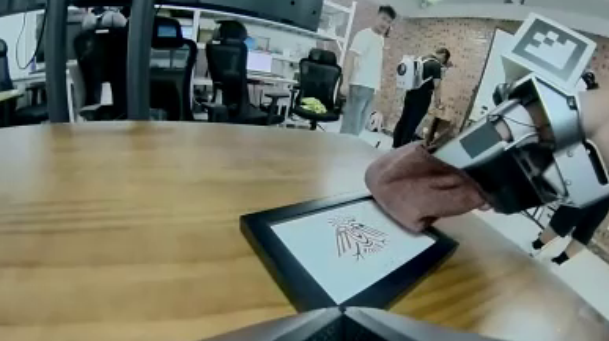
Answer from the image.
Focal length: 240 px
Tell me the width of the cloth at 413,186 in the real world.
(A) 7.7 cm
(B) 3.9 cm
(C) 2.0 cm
(A)

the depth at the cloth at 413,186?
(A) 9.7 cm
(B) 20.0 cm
(B)

